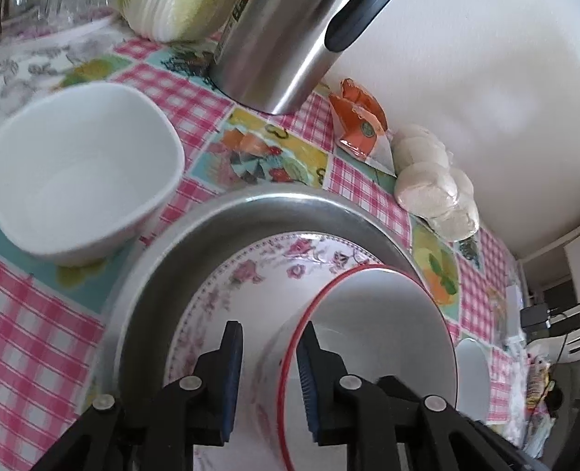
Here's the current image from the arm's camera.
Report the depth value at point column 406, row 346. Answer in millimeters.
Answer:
It's 140 mm away.
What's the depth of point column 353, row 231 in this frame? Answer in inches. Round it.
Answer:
Roughly 7 in from the viewpoint.
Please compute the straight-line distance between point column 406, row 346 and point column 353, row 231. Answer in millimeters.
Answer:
Around 83 mm.
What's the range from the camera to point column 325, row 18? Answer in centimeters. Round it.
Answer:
It's roughly 21 cm from the lens.
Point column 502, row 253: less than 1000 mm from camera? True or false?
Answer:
true
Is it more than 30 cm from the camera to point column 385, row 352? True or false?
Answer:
false
